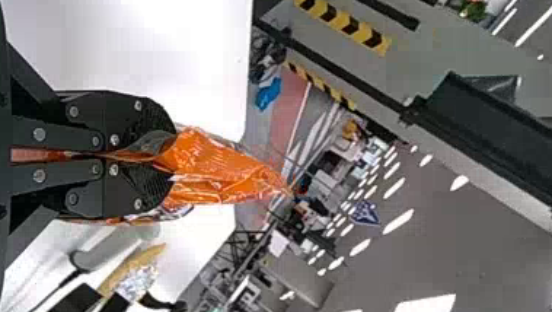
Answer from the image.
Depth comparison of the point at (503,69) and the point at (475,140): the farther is the point at (503,69).
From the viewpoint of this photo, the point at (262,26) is 1.69 m away.
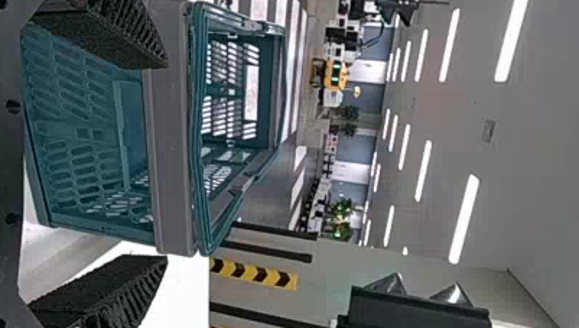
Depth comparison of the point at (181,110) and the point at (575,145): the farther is the point at (575,145).
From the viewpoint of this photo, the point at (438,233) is 4.89 m away.
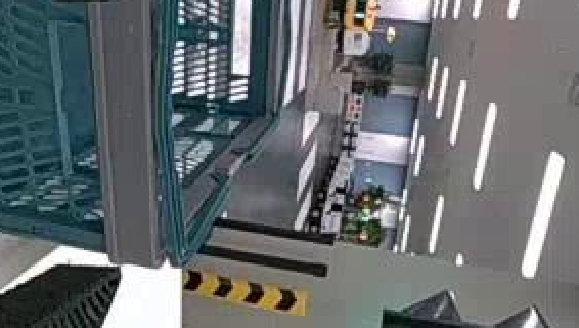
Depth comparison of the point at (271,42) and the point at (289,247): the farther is the point at (289,247).
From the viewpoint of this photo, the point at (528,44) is 4.95 m away.
